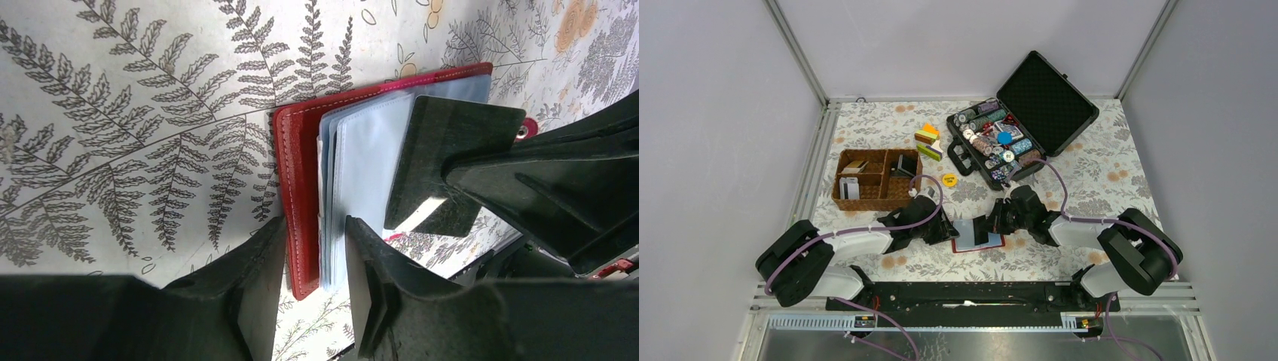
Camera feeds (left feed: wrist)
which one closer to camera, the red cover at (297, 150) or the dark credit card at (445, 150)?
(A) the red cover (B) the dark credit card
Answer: (A)
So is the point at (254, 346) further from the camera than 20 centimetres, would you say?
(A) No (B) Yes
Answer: (A)
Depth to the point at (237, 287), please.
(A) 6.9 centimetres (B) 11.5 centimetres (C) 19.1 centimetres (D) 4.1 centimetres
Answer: (A)
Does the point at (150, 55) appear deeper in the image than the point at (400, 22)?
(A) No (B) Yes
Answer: (A)
